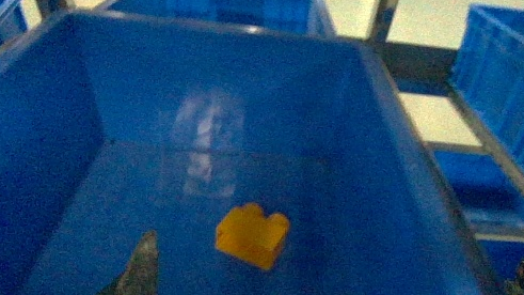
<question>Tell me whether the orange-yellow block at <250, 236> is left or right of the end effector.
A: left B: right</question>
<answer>A</answer>
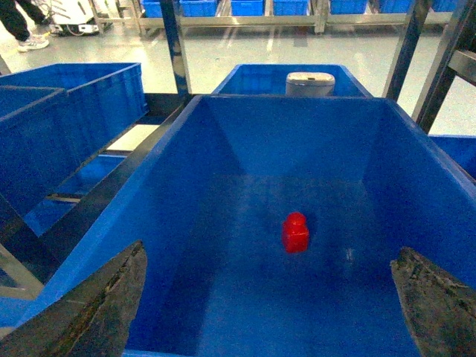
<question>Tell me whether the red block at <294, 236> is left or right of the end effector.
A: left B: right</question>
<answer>B</answer>
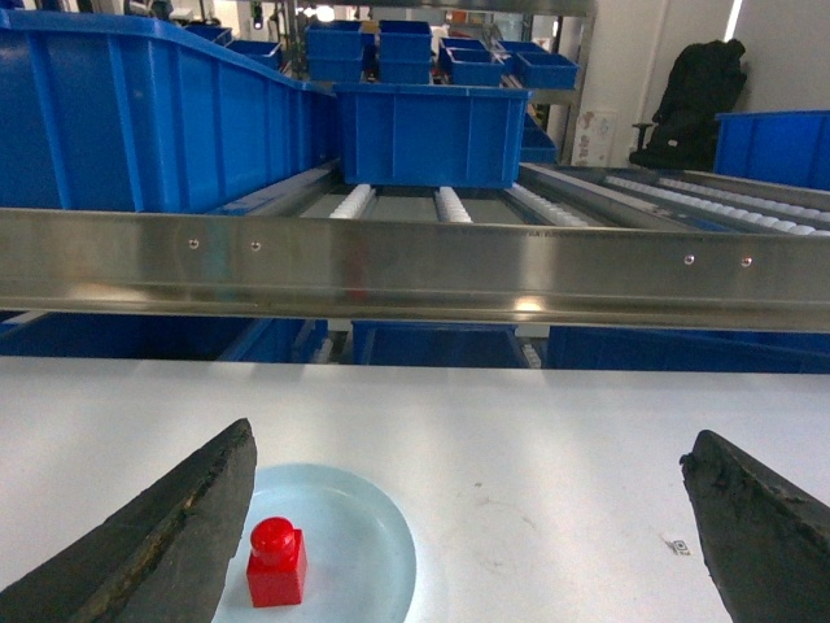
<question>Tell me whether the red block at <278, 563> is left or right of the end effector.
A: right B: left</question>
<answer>B</answer>
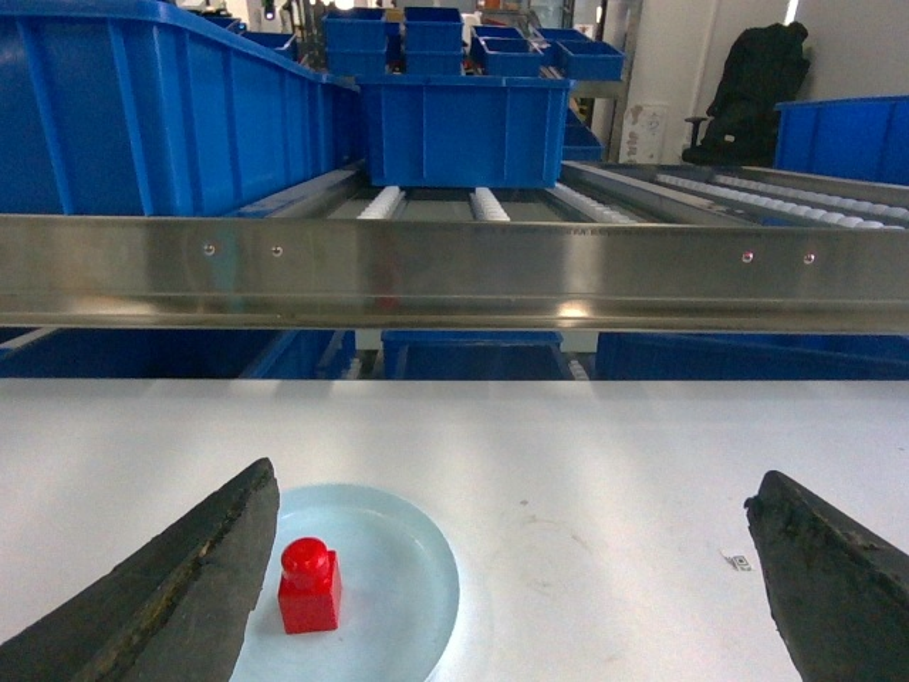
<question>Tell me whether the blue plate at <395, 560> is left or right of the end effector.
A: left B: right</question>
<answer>A</answer>
